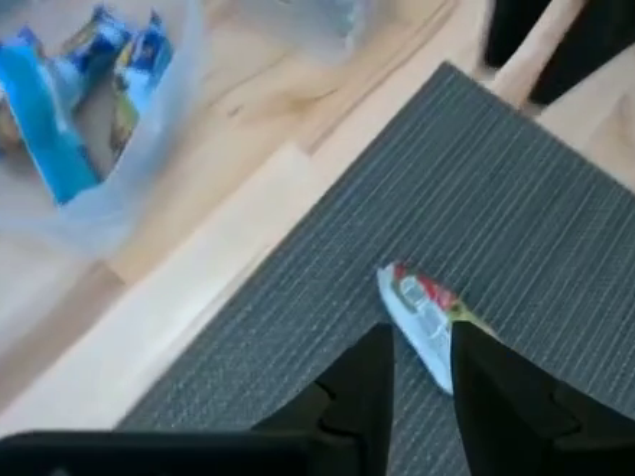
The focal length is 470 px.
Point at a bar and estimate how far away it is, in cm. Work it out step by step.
Pixel: (420, 312)
Edges: (407, 340), (451, 292)
Size in the image = √((451 − 407)² + (340 − 292)²) = 65 px
Actual size ≈ 4.2 cm
Distance from the camera = focal length × actual size ÷ size in the image = 470 × 4.2 ÷ 65 = 30.4 cm
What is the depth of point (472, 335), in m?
0.10
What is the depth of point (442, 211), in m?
0.34
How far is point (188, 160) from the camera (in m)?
0.33
